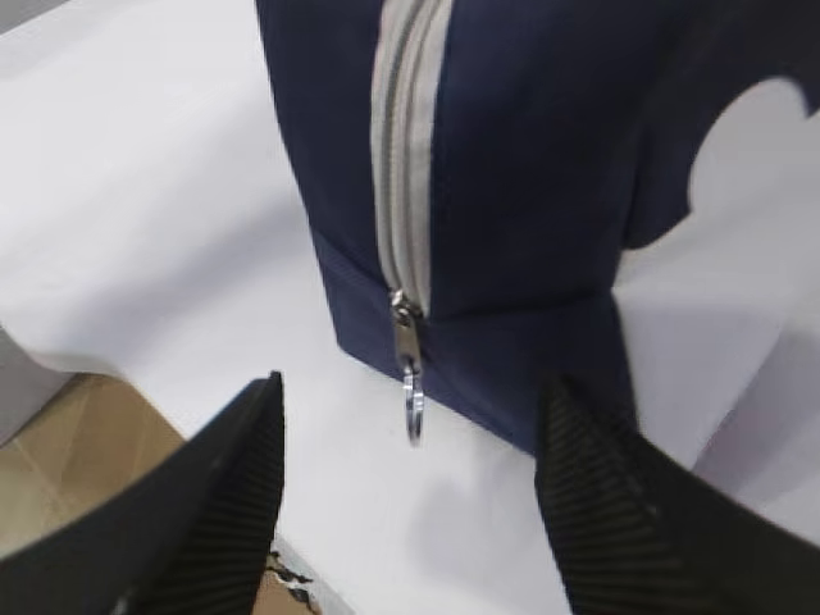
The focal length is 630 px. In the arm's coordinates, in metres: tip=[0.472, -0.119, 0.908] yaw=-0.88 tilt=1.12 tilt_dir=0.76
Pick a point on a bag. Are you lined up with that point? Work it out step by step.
Bag: pixel (537, 165)
Spot straight below the gripper: (451, 583)
Gap right in the image ≈ 0.031 m
Gap up in the image ≈ 0.047 m
Image right, in the arm's axes = (cos(yaw), sin(yaw)) = (cos(-0.88), sin(-0.88)) = (0.637, -0.771)
Image up, in the arm's axes = (-sin(yaw), cos(yaw)) = (0.771, 0.637)
Move = gap right · image right + gap up · image up = 0.031 · (0.637, -0.771) + 0.047 · (0.771, 0.637) = (0.056, 0.006) m
Goal = tip + move = (0.472, -0.119) + (0.056, 0.006) = (0.528, -0.113) m
Distance to move = √(0.056² + 0.006²) = 0.056 m
Lined up (within 0.02 m)? 0.056 ≥ 0.02, so no
